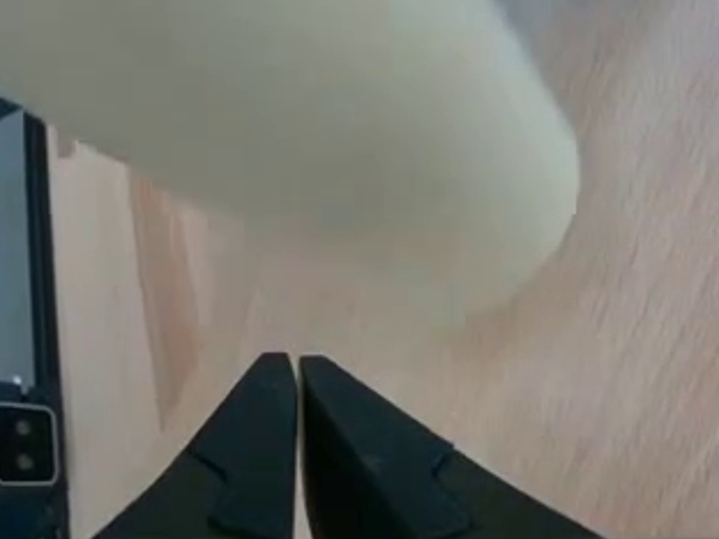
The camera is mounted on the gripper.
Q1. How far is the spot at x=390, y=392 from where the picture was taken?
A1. 7.8in.

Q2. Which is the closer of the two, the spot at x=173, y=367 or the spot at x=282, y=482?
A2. The spot at x=282, y=482.

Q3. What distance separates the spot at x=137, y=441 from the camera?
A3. 15.4in.

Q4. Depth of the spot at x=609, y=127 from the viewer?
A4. 7.6in.

